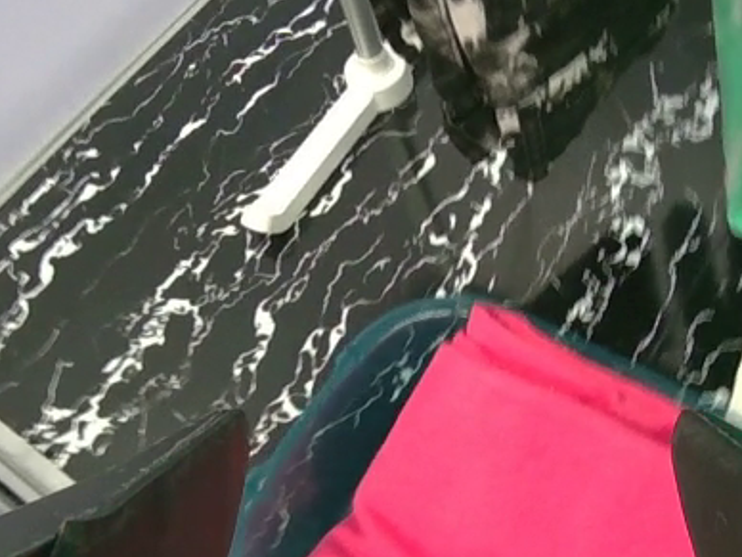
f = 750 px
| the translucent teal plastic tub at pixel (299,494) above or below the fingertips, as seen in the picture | Below |
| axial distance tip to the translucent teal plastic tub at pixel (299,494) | 14.1 centimetres |
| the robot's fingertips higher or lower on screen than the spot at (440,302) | Lower |
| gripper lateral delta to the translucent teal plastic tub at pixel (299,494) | Left 10.2 centimetres |
